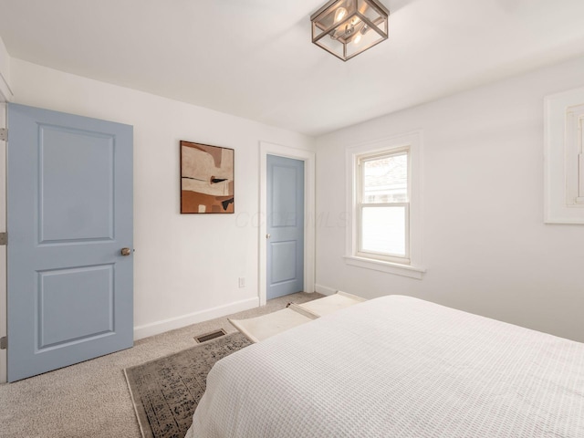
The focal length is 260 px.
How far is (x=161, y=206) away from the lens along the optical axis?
2600 millimetres

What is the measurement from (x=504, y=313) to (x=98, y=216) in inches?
140

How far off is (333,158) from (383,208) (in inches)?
40.6

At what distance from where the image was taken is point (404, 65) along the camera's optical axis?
6.61 feet

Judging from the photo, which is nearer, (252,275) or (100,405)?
(100,405)

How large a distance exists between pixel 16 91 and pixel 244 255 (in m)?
2.41

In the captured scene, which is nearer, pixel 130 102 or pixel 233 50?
pixel 233 50

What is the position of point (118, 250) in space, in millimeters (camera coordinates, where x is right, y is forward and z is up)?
(-1511, 2244, -274)

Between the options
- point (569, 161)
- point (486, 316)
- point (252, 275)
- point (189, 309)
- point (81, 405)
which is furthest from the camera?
point (252, 275)

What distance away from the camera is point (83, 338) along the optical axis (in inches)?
82.7

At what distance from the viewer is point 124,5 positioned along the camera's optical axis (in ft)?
4.80

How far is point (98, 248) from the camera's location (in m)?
2.15

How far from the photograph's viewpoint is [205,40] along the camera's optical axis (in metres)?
1.75

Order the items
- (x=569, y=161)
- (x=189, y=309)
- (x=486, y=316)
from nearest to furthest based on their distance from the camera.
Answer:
(x=569, y=161) < (x=486, y=316) < (x=189, y=309)

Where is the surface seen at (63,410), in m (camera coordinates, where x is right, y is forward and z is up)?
(-1.41, 1.59, -1.18)

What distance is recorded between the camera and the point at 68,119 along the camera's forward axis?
6.60 ft

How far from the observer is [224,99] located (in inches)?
104

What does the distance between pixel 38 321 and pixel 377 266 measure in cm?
319

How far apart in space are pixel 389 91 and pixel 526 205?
153 cm

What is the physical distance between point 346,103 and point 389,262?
1876mm

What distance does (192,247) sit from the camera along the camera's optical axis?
2807 millimetres

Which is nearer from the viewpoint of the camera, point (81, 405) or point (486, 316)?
point (81, 405)

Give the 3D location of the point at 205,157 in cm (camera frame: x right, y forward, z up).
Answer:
(-94, 283, 67)
